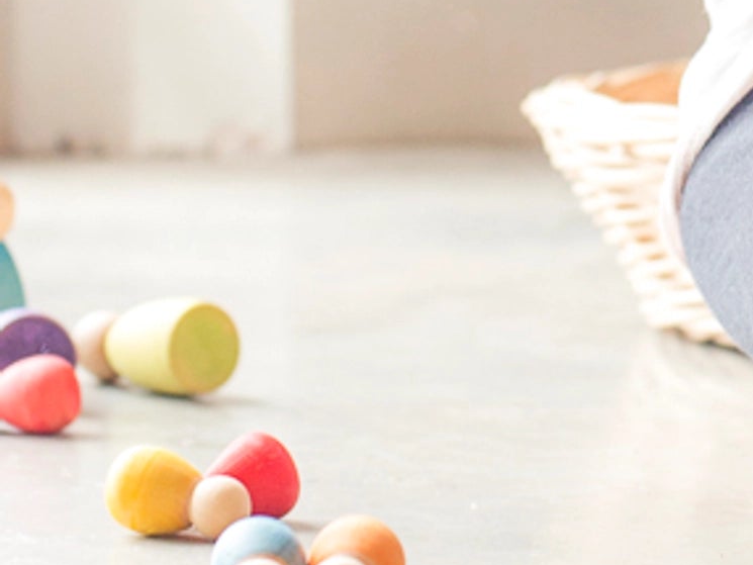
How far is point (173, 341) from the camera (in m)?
1.606
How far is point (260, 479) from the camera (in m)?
1.472
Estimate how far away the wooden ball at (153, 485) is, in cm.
146.2
